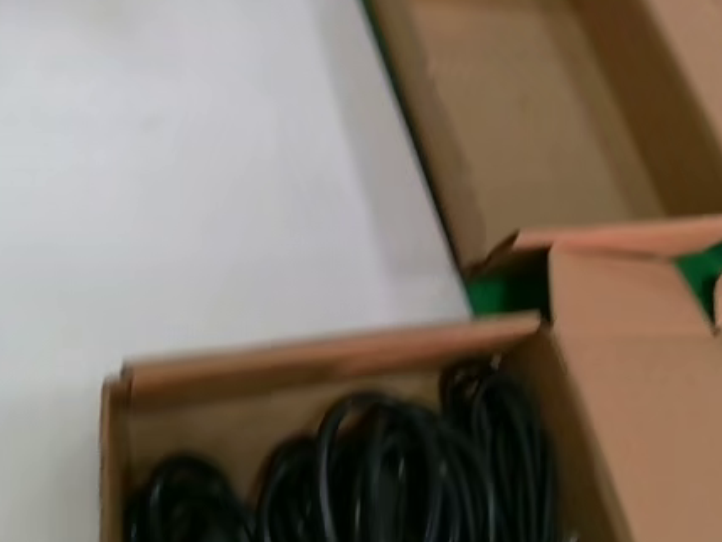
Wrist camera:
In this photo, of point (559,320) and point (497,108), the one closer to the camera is point (559,320).
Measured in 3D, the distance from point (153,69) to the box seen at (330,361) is 0.19 metres.
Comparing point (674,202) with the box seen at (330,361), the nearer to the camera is the box seen at (330,361).
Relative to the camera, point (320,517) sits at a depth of 0.24 metres.
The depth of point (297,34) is 0.40 metres.
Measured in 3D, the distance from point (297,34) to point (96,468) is 0.27 metres.
